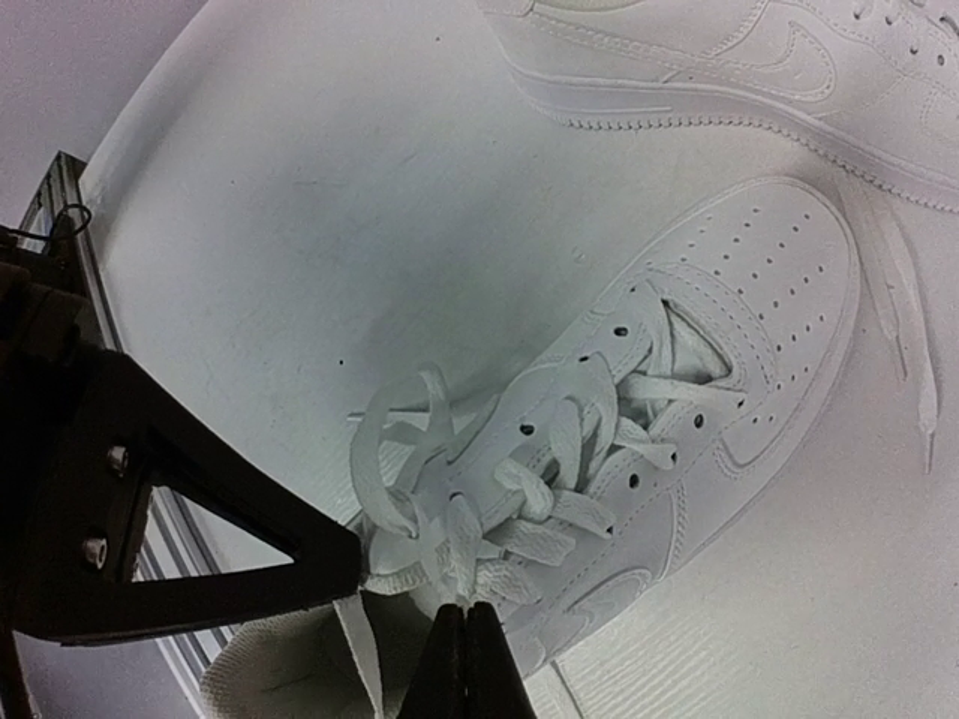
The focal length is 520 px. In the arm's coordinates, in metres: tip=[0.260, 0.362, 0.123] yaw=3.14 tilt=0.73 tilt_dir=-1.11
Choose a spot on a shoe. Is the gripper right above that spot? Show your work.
Shoe: pixel (719, 331)
Where the gripper would land: (517, 588)
Offset right in the picture ≈ 0.053 m
Offset up in the picture ≈ 0.064 m
Picture right, in the arm's axes = (cos(yaw), sin(yaw)) = (cos(3.14), sin(3.14)) = (-1.000, 0.002)
Picture up, in the arm's axes = (-sin(yaw), cos(yaw)) = (-0.002, -1.000)
Move = offset right × picture right + offset up × picture up = 0.053 × (-1.000, 0.002) + 0.064 × (-0.002, -1.000) = (-0.053, -0.064) m
Target = tip + move = (0.260, 0.362) + (-0.053, -0.064) = (0.207, 0.298) m
Length of the move = √((-0.053)² + (-0.064)²) = 0.083 m
Lined up (within 0.02 m)? 0.083 ≥ 0.02, so no
